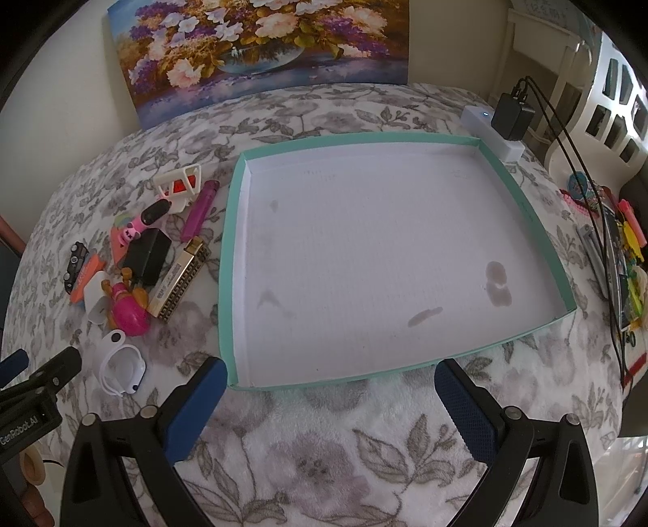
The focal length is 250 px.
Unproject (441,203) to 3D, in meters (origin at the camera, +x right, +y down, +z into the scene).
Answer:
(0.113, -0.082, 0.221)

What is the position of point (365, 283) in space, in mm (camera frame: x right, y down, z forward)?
(28, -1, 190)

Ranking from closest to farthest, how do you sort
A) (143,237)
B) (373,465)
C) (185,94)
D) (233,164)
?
(373,465), (143,237), (233,164), (185,94)

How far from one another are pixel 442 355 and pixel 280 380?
119 mm

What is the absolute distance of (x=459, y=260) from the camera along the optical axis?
0.637 ft

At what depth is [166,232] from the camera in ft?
0.758

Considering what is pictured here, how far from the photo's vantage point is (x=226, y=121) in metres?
0.322

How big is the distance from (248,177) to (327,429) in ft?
0.825

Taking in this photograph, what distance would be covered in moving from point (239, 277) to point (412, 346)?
145 mm

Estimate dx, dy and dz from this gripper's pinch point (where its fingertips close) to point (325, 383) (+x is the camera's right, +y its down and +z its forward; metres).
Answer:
(-0.003, 0.022, 0.011)

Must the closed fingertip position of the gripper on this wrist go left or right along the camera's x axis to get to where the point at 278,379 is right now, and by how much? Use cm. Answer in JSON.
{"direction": "left", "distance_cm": 3.6}

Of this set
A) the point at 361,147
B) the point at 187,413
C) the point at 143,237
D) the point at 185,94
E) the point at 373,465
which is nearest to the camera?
the point at 187,413

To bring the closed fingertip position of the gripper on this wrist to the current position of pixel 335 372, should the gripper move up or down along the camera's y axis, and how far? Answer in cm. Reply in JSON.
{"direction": "down", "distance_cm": 2.3}

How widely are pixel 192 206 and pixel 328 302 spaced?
19.2 cm

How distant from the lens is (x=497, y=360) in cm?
15.9

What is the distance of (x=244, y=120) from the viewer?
1.037ft

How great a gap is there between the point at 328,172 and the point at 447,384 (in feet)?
0.745

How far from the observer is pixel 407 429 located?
145 millimetres

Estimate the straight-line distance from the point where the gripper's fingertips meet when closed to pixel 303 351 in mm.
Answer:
48

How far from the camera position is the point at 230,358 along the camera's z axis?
0.153m

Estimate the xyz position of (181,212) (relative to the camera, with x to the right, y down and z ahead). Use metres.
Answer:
(-0.169, -0.084, 0.241)

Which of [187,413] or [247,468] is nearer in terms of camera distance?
[187,413]

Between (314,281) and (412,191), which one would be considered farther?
(412,191)

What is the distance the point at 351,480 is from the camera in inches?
5.18

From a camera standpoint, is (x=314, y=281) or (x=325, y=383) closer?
(x=325, y=383)

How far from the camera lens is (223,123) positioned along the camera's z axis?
0.319 m

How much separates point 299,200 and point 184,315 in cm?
15.1
